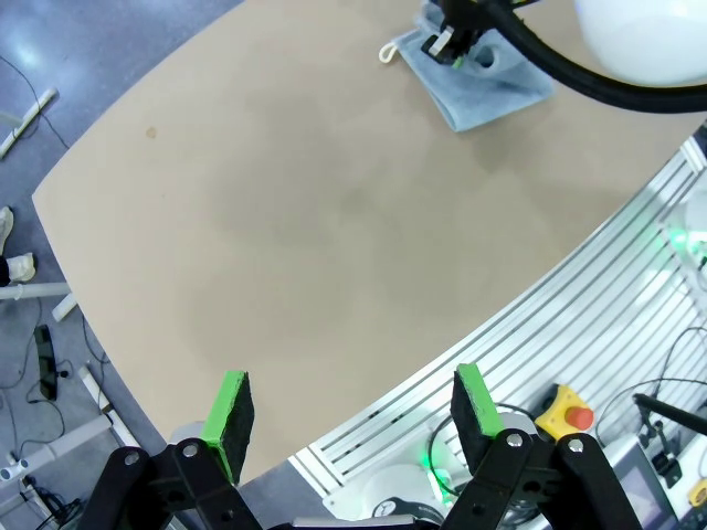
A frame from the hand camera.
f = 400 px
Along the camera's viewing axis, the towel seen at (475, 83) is 49.4 centimeters out.
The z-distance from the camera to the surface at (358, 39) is 50.6 centimeters.
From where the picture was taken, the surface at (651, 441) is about 56.9 centimeters away.
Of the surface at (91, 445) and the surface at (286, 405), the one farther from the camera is the surface at (91, 445).
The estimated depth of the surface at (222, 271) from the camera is 51.4 centimeters.
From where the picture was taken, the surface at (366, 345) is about 50.6 centimeters away.
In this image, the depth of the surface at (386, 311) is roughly 50.5 centimeters.
